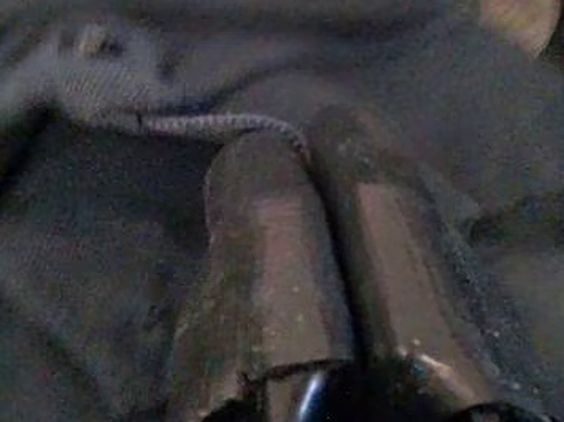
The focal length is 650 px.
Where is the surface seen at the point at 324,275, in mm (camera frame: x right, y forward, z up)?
(4, 61, -6)

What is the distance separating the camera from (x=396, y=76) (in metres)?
0.144

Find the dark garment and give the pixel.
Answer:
(59, 246)

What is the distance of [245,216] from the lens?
66 mm

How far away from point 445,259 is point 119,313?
0.179ft

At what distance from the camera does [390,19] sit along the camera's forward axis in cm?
14.8

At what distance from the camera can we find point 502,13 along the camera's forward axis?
189 mm

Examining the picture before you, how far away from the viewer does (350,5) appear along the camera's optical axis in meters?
0.145

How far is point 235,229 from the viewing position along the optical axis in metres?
0.065

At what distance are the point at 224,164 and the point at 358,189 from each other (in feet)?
0.058

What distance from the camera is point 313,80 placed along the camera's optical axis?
0.429 feet

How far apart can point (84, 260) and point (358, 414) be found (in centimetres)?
5.8

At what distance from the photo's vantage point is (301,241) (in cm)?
6.3

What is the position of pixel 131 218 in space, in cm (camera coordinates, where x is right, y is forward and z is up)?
(-2.5, 10.5, -0.1)
